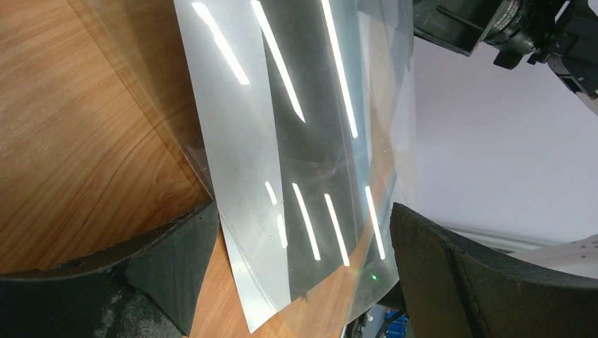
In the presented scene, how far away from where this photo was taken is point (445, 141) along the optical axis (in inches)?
24.90

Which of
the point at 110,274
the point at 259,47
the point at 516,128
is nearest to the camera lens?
the point at 110,274

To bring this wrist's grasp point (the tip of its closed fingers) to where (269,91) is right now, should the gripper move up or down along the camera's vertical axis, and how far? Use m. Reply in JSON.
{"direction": "up", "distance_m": 0.059}

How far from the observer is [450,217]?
2.630ft

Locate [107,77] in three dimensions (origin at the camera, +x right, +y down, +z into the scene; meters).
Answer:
(-0.064, -0.031, 0.098)

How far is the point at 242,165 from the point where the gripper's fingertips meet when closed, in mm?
37

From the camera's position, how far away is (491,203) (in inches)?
28.01

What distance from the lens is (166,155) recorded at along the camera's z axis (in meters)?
0.12

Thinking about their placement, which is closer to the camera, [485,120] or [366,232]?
[366,232]

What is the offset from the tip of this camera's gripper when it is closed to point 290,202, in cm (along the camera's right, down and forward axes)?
(-0.8, 0.2, 4.2)

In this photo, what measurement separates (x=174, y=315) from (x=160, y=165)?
5.6 cm

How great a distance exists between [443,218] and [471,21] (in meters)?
0.65

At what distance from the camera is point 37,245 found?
8.7 centimetres

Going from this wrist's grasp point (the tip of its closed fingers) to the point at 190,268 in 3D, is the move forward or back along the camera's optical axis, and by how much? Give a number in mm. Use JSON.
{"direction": "back", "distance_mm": 36}

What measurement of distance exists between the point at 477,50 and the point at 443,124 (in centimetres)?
15.8

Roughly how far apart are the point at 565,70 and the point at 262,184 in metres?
0.35

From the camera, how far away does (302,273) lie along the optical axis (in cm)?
23.1

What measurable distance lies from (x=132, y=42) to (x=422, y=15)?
0.23 meters

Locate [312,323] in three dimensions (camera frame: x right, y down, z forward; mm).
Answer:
(8, 154, 309)

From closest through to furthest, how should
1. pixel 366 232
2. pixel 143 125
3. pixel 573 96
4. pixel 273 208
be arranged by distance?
pixel 143 125
pixel 273 208
pixel 366 232
pixel 573 96

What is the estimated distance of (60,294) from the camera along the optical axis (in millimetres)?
53

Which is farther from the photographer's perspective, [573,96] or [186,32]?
[573,96]

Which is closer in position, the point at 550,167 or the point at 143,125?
the point at 143,125

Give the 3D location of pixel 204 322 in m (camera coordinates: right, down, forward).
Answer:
(-0.052, 0.079, 0.159)

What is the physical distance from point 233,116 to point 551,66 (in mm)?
387

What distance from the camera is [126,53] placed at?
103 mm

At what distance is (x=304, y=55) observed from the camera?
0.17m
